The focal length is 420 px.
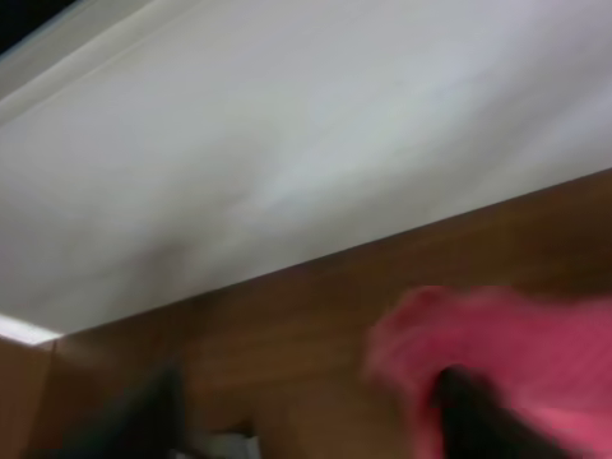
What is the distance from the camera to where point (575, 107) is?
381 millimetres

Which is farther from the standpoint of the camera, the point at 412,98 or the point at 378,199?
the point at 378,199

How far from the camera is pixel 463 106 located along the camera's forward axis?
373 mm

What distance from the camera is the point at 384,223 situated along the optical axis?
1.719 ft

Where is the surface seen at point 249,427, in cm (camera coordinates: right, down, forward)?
(-7.0, 24.3, 50.6)

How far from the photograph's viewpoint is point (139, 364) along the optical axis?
0.646 m

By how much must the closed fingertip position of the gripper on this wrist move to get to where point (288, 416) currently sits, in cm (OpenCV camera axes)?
(-2.0, 18.8, 39.4)

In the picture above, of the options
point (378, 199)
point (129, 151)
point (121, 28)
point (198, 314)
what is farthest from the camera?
point (198, 314)

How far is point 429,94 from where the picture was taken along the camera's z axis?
0.360 meters

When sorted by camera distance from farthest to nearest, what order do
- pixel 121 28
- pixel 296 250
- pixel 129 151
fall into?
pixel 296 250 → pixel 129 151 → pixel 121 28

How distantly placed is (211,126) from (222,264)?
0.256 metres

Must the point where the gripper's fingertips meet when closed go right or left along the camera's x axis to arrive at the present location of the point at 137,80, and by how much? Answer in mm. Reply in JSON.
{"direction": "left", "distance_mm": 137}

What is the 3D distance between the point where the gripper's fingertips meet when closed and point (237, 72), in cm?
29.3

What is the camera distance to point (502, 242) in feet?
1.539

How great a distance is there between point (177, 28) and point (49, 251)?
377mm

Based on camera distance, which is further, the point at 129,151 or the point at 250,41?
the point at 129,151

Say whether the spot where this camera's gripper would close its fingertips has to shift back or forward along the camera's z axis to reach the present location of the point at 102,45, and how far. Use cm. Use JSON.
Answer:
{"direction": "forward", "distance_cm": 21.7}

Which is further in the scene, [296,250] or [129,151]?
[296,250]

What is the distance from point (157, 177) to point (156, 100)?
0.101 m

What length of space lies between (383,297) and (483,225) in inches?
5.83

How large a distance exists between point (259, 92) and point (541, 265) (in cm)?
34.0

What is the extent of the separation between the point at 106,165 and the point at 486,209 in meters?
0.428

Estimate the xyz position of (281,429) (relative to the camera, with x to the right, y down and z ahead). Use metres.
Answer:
(-0.029, 0.236, 0.486)

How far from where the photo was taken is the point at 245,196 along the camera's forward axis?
1.526ft

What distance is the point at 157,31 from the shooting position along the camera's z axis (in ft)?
0.998

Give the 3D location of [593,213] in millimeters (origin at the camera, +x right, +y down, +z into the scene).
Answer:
(308, -17, 438)

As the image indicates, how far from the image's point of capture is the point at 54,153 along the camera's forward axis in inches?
15.61
